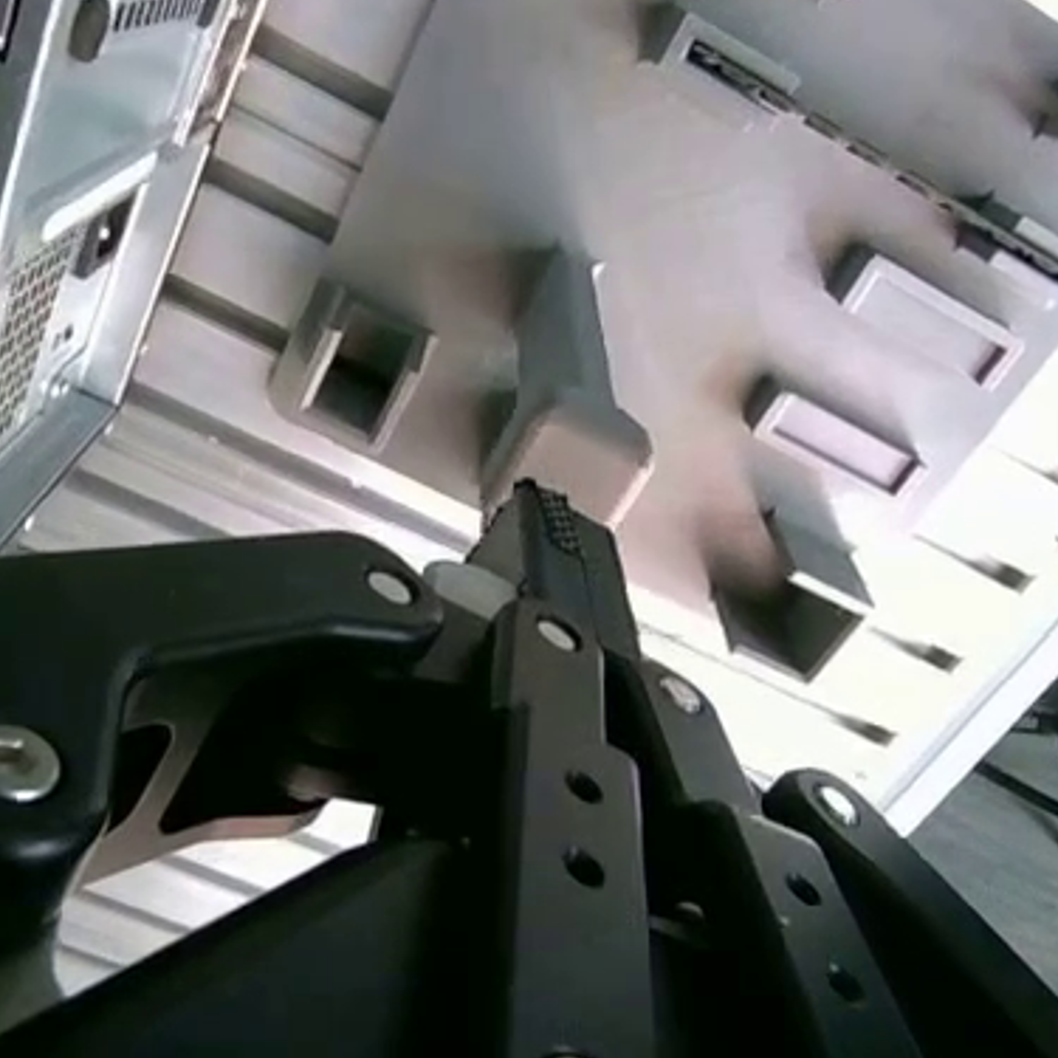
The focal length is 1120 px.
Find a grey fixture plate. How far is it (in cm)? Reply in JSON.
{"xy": [534, 139], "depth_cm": 32.5}
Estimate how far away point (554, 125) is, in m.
0.323
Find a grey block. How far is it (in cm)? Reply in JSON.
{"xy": [351, 365], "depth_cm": 35.1}
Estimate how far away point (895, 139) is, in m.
0.320
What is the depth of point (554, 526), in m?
0.159
